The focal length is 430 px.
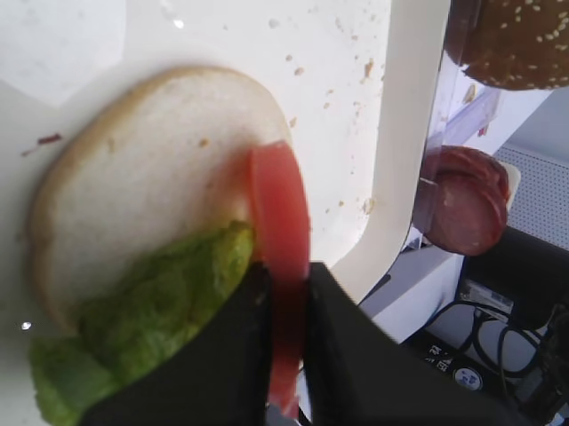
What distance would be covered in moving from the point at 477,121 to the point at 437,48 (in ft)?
0.61

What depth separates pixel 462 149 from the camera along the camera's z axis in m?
0.26

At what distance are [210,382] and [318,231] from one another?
171 millimetres

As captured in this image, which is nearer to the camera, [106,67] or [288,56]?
[106,67]

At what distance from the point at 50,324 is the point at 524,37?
0.21 meters

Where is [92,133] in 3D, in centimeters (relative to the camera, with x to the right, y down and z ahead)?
(-4.6, -1.4, 10.5)

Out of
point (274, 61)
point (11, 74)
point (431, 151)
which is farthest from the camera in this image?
point (431, 151)

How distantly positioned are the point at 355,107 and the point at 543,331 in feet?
1.18

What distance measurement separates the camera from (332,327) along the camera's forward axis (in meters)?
0.08

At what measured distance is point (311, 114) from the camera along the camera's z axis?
0.18 meters

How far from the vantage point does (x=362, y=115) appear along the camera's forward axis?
21.7cm

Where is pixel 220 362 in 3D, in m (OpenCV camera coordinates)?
(-0.010, 0.027, 0.070)

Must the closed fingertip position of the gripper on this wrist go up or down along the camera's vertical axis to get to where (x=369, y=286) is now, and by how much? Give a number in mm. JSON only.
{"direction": "down", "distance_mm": 29}

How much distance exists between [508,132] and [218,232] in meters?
0.44

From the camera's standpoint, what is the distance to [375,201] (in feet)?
0.87

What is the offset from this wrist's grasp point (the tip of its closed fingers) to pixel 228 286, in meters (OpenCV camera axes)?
(-0.019, 0.002, 0.018)

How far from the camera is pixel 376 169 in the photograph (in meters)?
0.25

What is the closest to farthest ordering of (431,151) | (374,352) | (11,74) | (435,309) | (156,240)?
(374,352), (11,74), (156,240), (431,151), (435,309)

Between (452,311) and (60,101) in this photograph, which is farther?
(452,311)

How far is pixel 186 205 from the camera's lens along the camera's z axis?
0.13 meters

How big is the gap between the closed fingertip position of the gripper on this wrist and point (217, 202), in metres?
0.04

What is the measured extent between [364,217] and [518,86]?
109 mm

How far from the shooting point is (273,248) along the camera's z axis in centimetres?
10.4

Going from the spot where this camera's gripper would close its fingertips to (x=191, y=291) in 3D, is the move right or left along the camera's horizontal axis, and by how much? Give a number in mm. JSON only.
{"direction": "left", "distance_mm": 30}

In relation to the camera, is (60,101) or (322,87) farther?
(322,87)

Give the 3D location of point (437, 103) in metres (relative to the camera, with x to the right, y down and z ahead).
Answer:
(0.076, -0.044, 0.218)

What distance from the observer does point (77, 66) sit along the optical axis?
10.3 cm
